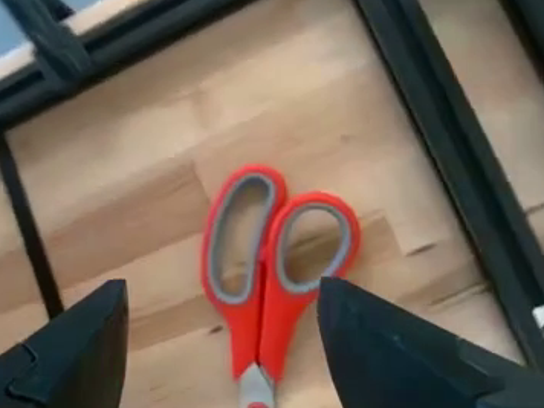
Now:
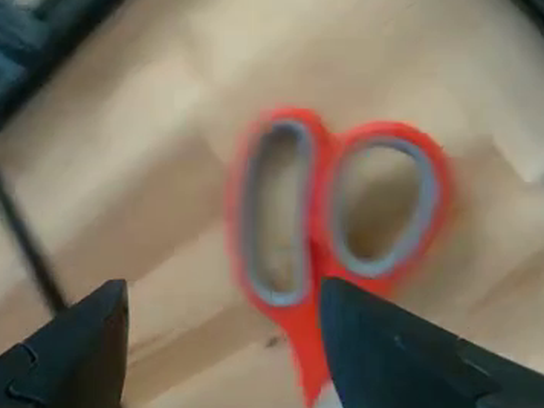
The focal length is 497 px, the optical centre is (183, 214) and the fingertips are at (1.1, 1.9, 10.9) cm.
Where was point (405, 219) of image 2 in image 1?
[327, 260]
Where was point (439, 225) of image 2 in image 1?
[346, 268]
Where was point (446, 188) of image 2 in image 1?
[355, 245]
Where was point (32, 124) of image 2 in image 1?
[56, 124]
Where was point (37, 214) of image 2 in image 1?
[37, 198]
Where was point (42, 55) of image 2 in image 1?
[80, 76]
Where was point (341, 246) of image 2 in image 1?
[281, 270]
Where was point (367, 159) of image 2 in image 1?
[309, 215]
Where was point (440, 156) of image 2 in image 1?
[356, 224]
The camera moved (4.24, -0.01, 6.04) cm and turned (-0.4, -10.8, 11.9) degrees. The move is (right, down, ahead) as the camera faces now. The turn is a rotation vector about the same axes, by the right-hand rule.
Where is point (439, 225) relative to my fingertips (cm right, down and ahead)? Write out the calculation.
Match in image 1: (346, 268)
Lens distortion: small
Without the rotation = (346, 268) rotated by (0.4, 10.8, -11.9) degrees = (466, 221)
Shift in x = 466 - 439 = 27 px
Pixels from centre = 466 - 183 = 283 px
Depth = (focal length × move right - pixels from centre × move ahead) / shift = (497 × 4.24 - 283 × 6.04) / 27 = (2107.28 - 1709.32) / 27 = 397.96 / 27 = 14.7 cm
Right of the camera = (x - centre x) × depth / focal length = (439 - 183) × 14.7 / 497 = 7.6 cm
Down from the camera = (y - centre y) × depth / focal length = (225 - 214) × 14.7 / 497 = 0.3 cm
From the fingertips = (right, down, depth) - fingertips = (7.6, 0.3, 14.7) - (1.1, 1.9, 10.9) = (6.5, -1.6, 3.8) cm
Is that point where the fingertips would close? no
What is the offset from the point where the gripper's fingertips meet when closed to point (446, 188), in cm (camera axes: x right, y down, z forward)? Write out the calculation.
Match in image 1: (355, 245)
Lens distortion: small
Without the rotation = (355, 245) rotated by (0.4, 10.8, -11.9) degrees = (471, 194)
Shift in x = 471 - 446 = 25 px
Pixels from centre = 471 - 183 = 288 px
Depth = (focal length × move right - pixels from centre × move ahead) / shift = (497 × 4.24 - 288 × 6.04) / 25 = (2107.28 - 1739.52) / 25 = 367.76 / 25 = 14.7 cm
Right of the camera = (x - centre x) × depth / focal length = (446 - 183) × 14.7 / 497 = 7.8 cm
Down from the camera = (y - centre y) × depth / focal length = (188 - 214) × 14.7 / 497 = -0.8 cm
From the fingertips = (right, down, depth) - fingertips = (7.8, -0.8, 14.7) - (1.1, 1.9, 10.9) = (6.7, -2.7, 3.8) cm
Is that point where the fingertips would close? no
